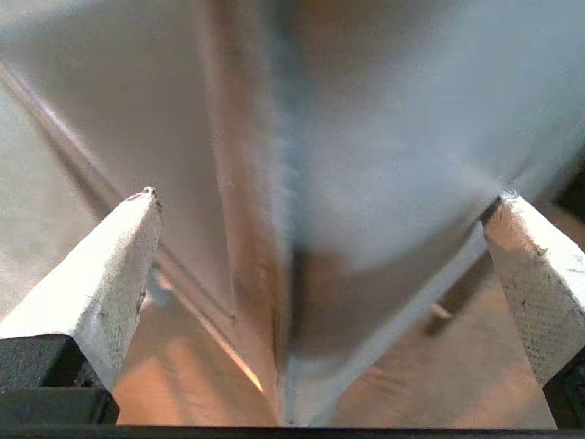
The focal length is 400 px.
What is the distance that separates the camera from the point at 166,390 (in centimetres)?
69.8

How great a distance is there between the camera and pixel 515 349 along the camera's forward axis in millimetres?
755

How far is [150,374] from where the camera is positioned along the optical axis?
713 mm

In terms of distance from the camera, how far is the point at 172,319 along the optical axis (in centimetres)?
77.2

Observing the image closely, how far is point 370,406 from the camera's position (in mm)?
695

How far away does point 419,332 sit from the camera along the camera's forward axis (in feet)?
2.533

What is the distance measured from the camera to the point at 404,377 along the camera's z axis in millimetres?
725

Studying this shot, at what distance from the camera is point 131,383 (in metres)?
0.704
